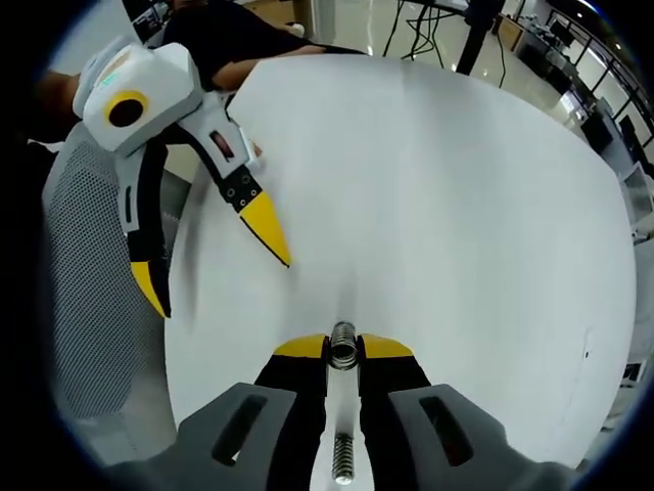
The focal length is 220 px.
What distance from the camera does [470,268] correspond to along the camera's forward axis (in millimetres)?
167

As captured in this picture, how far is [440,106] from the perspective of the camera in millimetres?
224

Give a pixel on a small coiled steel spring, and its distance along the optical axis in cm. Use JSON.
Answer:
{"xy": [345, 346], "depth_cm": 10.8}

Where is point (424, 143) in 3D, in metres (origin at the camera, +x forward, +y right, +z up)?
(0.205, 0.097, 0.106)

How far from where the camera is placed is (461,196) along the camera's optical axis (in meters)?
0.186

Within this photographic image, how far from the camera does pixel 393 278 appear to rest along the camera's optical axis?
168mm

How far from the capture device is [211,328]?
0.161 metres

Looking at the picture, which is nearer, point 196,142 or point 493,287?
point 196,142

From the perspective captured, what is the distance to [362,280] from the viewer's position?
0.169 meters

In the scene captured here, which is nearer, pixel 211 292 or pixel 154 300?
pixel 154 300

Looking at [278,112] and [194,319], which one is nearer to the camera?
[194,319]

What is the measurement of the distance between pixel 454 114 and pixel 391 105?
8.9 centimetres

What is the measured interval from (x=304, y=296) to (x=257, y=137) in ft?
0.592

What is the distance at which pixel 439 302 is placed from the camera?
6.34 inches

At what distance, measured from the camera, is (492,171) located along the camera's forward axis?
0.640 feet

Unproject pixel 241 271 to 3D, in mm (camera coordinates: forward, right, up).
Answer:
(174, -81, -26)

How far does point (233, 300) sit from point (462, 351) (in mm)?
205

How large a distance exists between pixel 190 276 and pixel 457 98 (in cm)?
40.8
